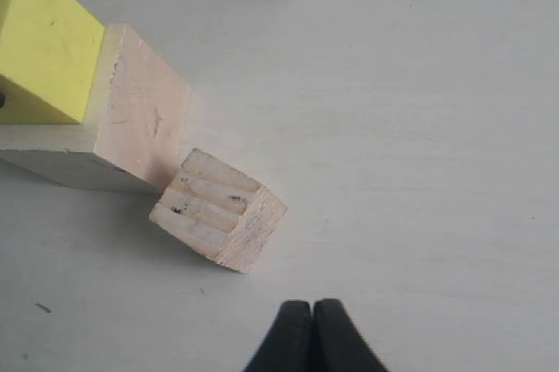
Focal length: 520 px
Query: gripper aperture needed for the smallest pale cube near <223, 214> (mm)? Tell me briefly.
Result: Roughly 66 mm.
